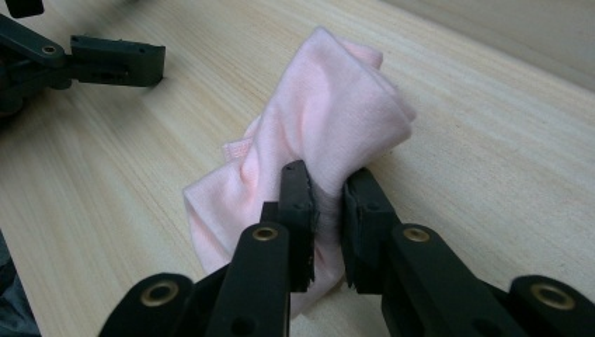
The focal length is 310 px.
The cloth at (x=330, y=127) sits 3.3 inches from the camera.
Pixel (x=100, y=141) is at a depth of 5.8 inches.
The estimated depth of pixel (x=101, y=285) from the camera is 5.2 inches.
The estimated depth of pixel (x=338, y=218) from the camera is 3.3 inches.
